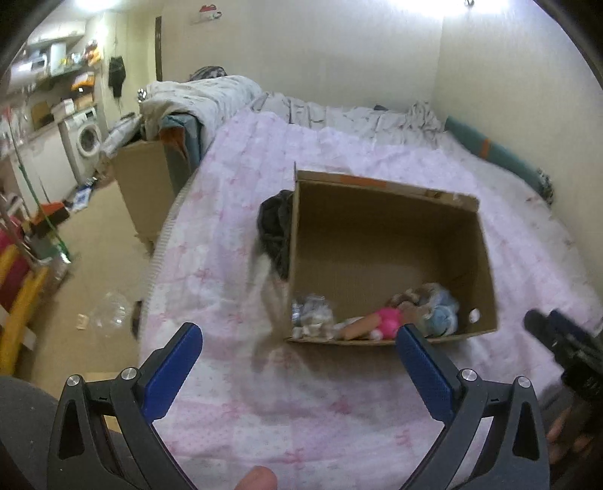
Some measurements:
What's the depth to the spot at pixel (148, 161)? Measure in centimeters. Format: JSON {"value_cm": 63.8}
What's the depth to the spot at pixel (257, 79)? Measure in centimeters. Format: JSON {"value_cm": 123.9}
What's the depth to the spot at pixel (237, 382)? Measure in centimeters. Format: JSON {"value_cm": 23.5}
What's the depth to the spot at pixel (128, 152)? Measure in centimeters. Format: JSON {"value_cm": 60.6}
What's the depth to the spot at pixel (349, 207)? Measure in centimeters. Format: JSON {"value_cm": 31.0}
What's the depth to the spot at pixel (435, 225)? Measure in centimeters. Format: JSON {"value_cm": 32.7}
